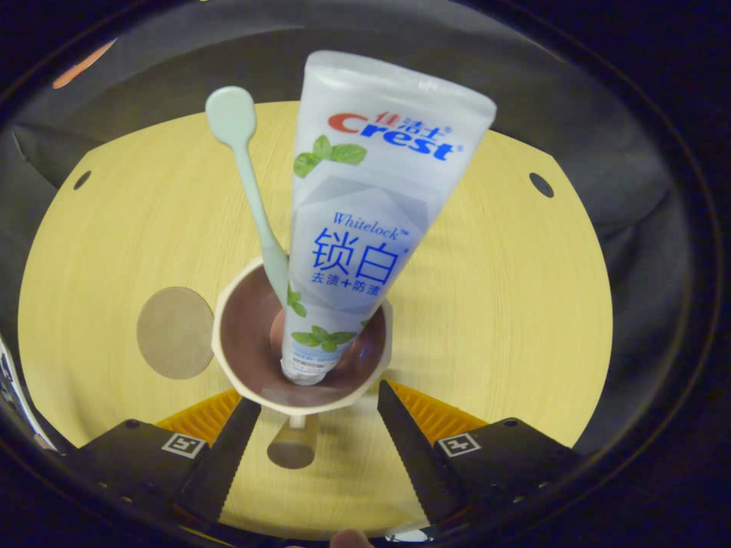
light wooden table (x, y)	(502, 304)
real distance pixel (225, 255) to the flat round brown coaster at (174, 332) (cm)	9.1
pixel (176, 296) to pixel (371, 394) straight line (cm)	19.3
